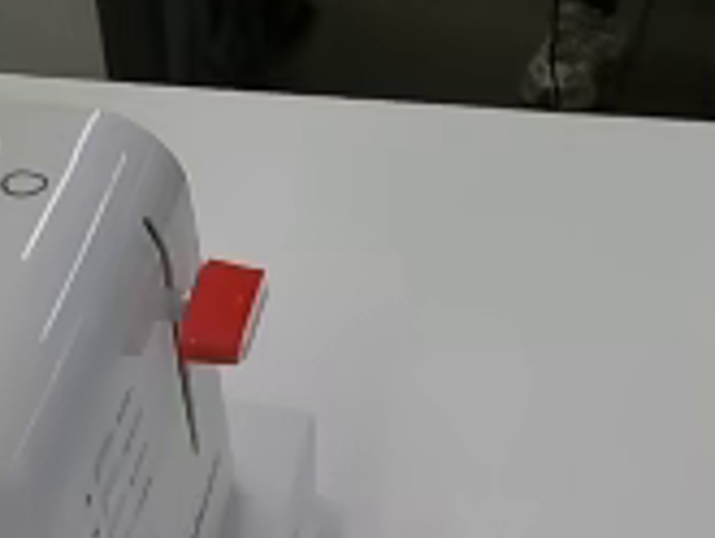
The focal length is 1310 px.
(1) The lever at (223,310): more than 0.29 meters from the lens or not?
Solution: yes
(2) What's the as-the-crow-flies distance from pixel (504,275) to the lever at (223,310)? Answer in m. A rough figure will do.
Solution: About 0.31 meters, straight-line.
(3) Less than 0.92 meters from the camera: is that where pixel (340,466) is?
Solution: yes
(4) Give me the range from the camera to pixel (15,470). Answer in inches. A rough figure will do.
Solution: Roughly 12 inches.
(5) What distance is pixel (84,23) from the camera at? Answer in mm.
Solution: Around 1565 millimeters.
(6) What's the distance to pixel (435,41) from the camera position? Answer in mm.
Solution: It's about 2317 millimeters away.
